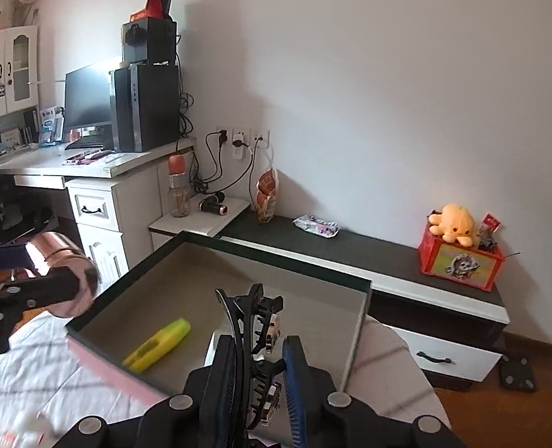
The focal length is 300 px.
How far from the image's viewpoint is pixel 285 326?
1.142 ft

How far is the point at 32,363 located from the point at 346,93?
123.2 centimetres

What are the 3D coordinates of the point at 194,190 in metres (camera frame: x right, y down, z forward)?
(-0.392, -0.167, 1.419)

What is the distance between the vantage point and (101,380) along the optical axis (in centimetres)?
24.7

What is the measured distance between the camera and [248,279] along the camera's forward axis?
1.372 ft

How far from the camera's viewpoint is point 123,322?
313 millimetres

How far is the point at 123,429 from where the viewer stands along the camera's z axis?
0.191 ft

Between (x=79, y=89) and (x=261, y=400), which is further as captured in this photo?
(x=79, y=89)

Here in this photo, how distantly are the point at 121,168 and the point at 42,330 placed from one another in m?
0.789

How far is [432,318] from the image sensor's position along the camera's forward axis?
95.5cm

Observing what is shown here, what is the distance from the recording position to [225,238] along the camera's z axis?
1178 mm

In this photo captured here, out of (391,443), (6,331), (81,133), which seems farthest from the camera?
(81,133)

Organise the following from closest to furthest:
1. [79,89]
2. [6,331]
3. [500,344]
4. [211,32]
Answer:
[6,331], [500,344], [211,32], [79,89]

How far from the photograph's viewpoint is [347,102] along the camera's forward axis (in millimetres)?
1109

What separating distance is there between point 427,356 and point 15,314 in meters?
1.205

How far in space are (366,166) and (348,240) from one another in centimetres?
31.8

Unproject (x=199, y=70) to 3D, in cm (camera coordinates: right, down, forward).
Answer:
(-33.2, -72.2, 123.2)

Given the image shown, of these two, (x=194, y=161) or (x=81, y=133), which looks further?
(x=81, y=133)

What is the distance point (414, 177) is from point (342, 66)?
20.57 inches

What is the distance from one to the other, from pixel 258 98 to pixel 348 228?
68.7cm

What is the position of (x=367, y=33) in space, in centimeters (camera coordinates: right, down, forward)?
(36.2, -75.8, 96.7)

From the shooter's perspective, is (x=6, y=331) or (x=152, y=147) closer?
(x=6, y=331)

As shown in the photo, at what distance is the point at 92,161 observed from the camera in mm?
1014
